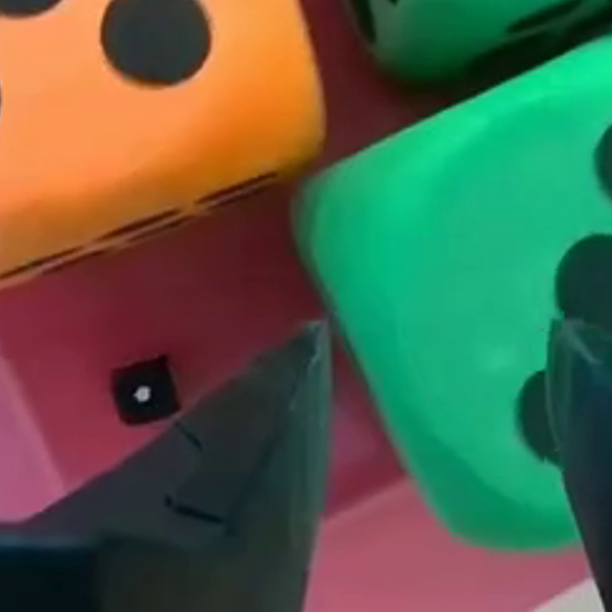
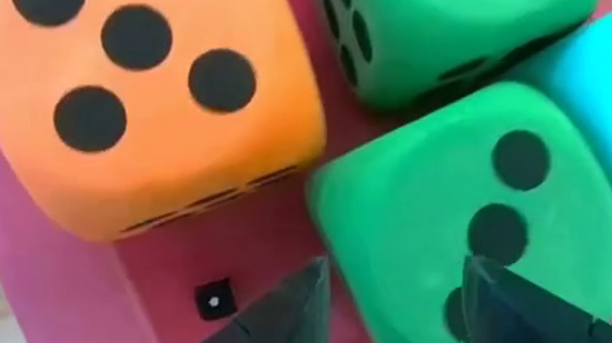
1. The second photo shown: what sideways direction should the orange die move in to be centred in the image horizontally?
right
